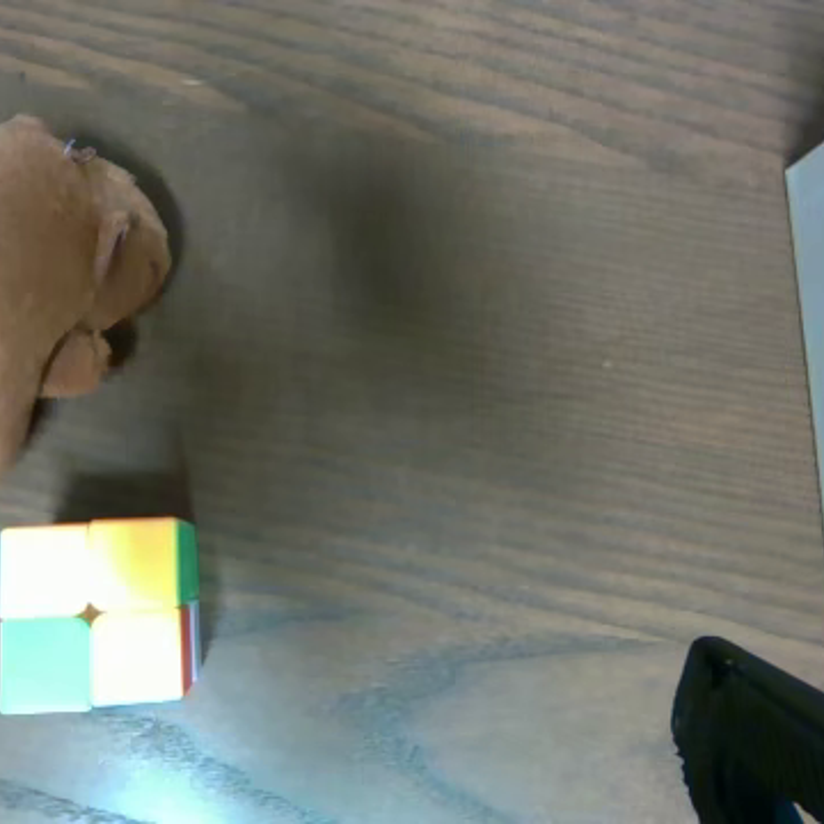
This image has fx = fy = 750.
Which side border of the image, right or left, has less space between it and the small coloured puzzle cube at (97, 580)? Left
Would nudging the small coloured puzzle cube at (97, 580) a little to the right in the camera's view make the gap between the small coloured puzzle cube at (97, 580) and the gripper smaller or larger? Smaller
